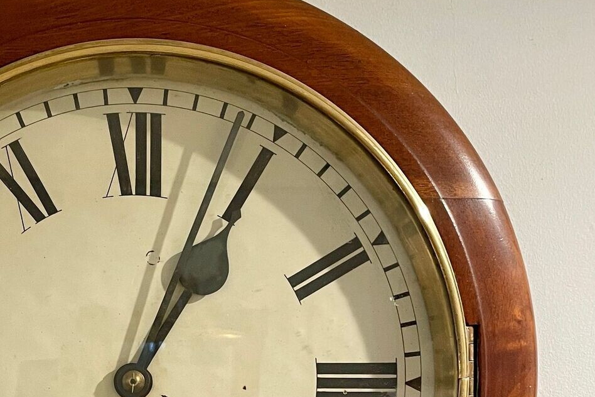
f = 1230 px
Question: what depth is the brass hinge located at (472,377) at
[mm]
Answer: Roughly 585 millimetres.

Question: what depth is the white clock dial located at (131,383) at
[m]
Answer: Roughly 0.58 metres.

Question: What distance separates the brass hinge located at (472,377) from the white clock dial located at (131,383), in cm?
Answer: Roughly 16 centimetres.

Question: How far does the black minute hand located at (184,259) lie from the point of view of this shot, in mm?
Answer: That's 585 millimetres.

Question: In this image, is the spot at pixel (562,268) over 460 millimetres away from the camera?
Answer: Yes

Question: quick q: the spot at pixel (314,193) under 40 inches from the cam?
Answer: Yes

